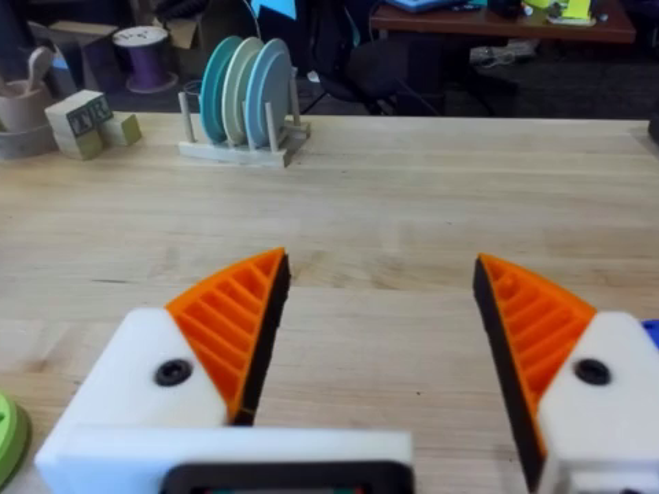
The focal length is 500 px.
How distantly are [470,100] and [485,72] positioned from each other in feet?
1.853

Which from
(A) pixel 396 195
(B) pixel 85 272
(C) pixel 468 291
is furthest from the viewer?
(A) pixel 396 195

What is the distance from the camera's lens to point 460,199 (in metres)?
0.595

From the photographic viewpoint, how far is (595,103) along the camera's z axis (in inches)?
101.44

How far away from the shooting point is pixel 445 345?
43.1 cm

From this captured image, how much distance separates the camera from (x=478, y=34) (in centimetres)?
129.6

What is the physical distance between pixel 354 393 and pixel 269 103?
0.378m

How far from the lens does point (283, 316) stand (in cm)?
46.8

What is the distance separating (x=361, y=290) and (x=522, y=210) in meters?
0.227

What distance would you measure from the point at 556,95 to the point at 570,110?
0.638 feet

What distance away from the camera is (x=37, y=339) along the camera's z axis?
0.473 meters

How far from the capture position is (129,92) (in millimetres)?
3023

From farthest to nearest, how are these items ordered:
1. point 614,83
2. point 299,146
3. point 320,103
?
point 614,83
point 320,103
point 299,146

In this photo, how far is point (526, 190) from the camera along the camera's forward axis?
1.976ft

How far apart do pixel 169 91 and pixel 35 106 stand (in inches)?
97.34

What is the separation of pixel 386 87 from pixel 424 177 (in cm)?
109.3

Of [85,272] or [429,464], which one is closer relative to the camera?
[429,464]

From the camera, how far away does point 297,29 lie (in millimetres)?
1747

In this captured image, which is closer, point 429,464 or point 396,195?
point 429,464

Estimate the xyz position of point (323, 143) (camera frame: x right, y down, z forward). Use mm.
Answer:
(-8, -147, 714)

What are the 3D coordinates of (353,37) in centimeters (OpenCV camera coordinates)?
(8.4, -71.9, 171.1)

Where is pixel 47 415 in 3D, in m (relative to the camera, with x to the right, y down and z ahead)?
(-0.218, 0.131, 0.412)

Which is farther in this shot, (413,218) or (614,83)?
(614,83)
